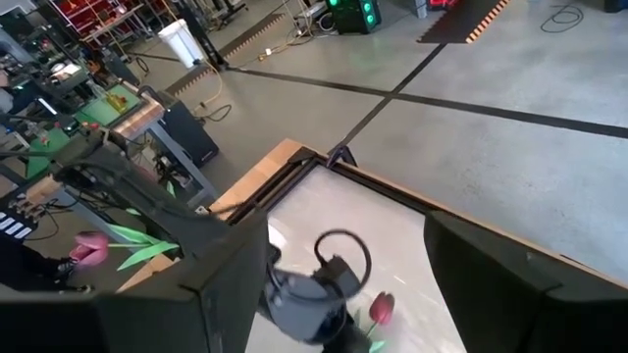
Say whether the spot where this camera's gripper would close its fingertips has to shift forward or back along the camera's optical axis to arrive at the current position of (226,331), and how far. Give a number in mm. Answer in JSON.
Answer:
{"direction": "back", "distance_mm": 39}

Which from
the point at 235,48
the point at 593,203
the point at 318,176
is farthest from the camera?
the point at 235,48

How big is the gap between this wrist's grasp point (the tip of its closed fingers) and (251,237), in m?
0.036

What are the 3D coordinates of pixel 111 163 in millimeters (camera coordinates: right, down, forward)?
(-238, -12, 371)

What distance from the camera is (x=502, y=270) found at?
0.222 feet

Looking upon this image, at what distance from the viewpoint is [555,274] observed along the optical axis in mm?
64

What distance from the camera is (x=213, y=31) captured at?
582.0 centimetres

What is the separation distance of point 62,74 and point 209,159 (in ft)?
4.275

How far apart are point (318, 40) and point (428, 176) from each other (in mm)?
2617

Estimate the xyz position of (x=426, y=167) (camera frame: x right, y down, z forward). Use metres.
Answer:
(0.632, -0.037, 1.764)

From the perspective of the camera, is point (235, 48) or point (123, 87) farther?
point (235, 48)

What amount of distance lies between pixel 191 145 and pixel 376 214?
90.93 inches

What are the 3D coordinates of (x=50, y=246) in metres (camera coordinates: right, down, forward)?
(-2.006, 0.558, 2.400)

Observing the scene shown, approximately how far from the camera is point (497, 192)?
1484mm

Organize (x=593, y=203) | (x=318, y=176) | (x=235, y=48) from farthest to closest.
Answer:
1. (x=235, y=48)
2. (x=593, y=203)
3. (x=318, y=176)

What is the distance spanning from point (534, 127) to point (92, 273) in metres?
2.987

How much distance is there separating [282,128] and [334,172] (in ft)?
6.422

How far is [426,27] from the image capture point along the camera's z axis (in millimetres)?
2883

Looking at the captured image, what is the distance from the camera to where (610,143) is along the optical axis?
1424 mm

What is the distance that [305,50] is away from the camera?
12.022ft

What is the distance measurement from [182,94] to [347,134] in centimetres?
310.1

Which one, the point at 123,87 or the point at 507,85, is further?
the point at 123,87

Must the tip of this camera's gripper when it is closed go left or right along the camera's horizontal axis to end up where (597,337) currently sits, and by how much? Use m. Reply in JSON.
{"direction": "right", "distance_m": 0.033}

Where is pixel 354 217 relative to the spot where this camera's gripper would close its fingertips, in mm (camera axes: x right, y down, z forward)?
(76, 72, 549)

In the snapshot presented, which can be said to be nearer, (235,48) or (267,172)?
(267,172)

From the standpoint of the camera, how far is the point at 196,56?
4.902m

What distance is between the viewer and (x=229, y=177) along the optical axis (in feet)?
8.149
